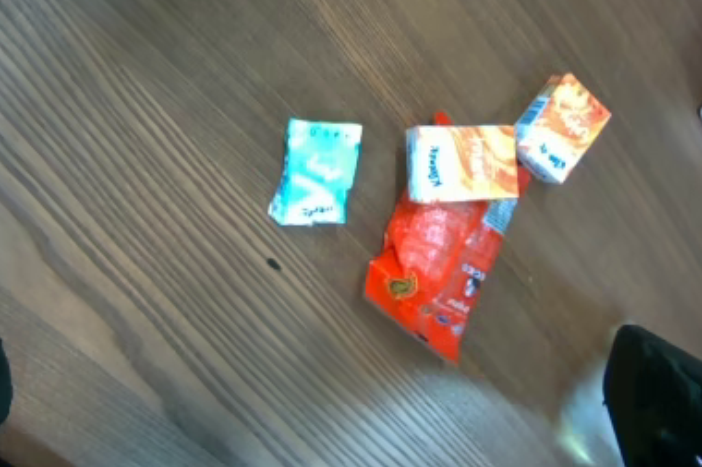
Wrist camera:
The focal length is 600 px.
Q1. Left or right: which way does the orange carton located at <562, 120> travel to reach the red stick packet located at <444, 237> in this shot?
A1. left

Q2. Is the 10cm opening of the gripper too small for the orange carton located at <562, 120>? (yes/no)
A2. No

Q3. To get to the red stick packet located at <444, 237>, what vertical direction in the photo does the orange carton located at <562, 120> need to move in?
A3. down

